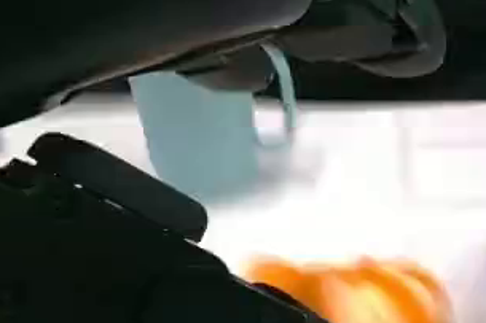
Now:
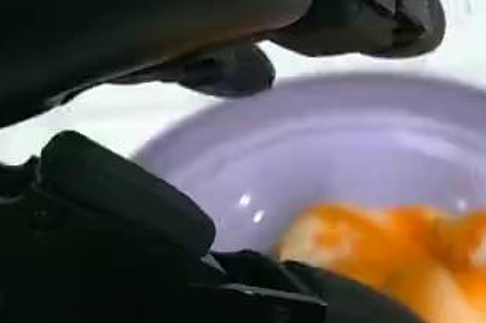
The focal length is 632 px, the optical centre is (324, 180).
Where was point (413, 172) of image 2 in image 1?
out of view
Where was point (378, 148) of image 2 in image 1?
out of view
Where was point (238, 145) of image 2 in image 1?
out of view
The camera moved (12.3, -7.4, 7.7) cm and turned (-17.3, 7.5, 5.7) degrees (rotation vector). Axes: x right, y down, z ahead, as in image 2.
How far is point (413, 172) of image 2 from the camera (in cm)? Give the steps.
Match in image 1: out of view, so can't triangulate
Depth ≈ 25.2 cm
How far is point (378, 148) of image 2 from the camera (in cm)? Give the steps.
Match in image 1: out of view, so can't triangulate
Depth ≈ 26.1 cm
